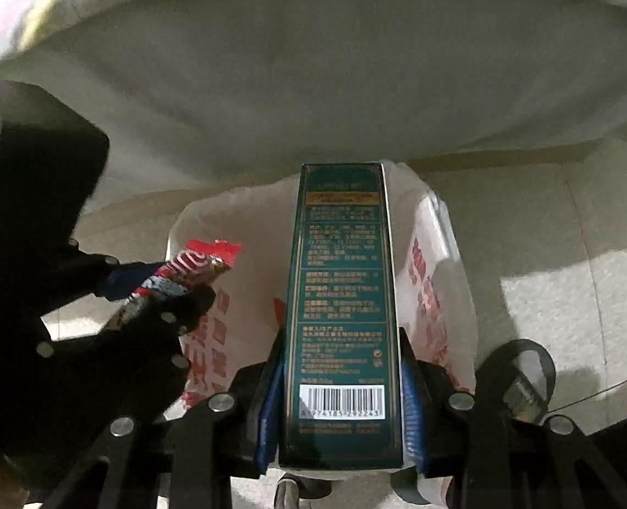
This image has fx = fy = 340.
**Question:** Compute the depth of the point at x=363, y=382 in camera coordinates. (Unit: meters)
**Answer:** 0.089

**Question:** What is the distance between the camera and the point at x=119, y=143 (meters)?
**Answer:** 0.222

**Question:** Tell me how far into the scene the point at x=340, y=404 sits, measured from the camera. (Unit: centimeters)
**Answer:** 8.6

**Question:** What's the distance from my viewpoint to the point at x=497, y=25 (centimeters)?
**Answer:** 13.8

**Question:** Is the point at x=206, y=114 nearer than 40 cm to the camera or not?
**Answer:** Yes

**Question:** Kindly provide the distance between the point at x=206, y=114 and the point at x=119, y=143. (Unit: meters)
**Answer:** 0.079

